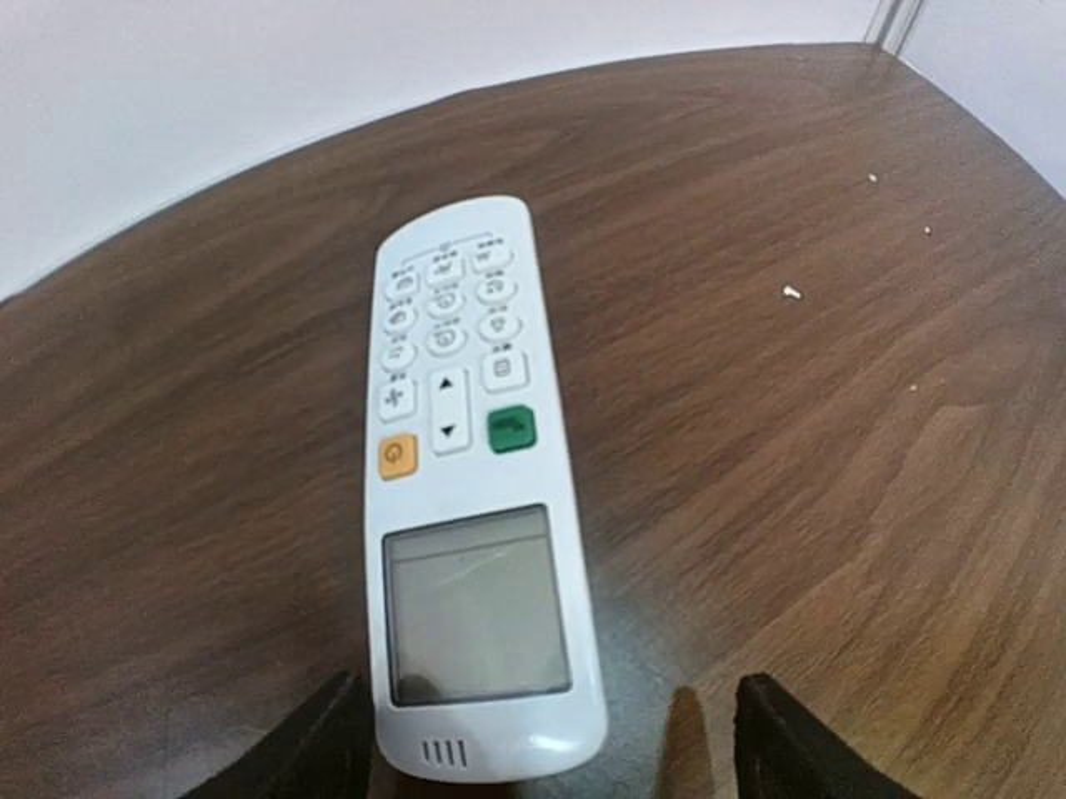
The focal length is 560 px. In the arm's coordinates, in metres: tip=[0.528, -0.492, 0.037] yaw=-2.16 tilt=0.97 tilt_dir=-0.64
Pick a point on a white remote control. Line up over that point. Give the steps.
White remote control: pixel (487, 681)
Where the gripper would land: (553, 706)
Error right in the picture ≈ -0.012 m
Error up in the picture ≈ 0.004 m
Picture right, in the arm's axes = (cos(yaw), sin(yaw)) = (cos(-2.16), sin(-2.16)) = (-0.556, -0.831)
Picture up, in the arm's axes = (-sin(yaw), cos(yaw)) = (0.831, -0.556)
Move = error right * picture right + error up * picture up = -0.012 * (-0.556, -0.831) + 0.004 * (0.831, -0.556) = (0.010, 0.008) m
Goal = tip + move = (0.528, -0.492) + (0.010, 0.008) = (0.538, -0.484) m
Distance to move = sqrt(0.010^2 + 0.008^2) = 0.013 m
Lined up before moving (within 0.02 m)? 0.013 < 0.02, so yes
